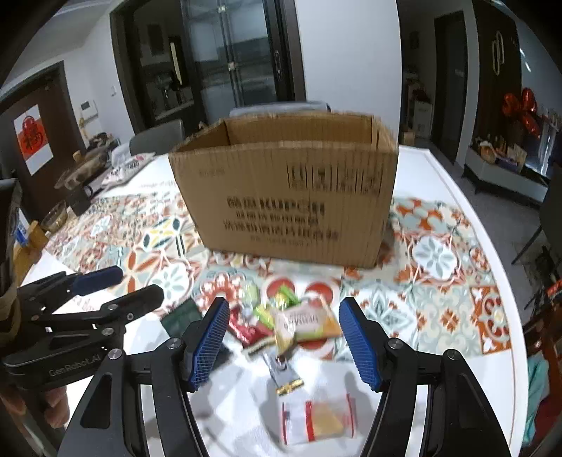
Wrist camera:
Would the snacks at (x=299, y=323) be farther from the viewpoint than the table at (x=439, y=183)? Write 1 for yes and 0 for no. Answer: 0
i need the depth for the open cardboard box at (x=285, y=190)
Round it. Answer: Approximately 8 inches
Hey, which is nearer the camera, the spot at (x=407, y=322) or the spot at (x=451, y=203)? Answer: The spot at (x=407, y=322)
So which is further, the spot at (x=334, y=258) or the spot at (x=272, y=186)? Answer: The spot at (x=334, y=258)
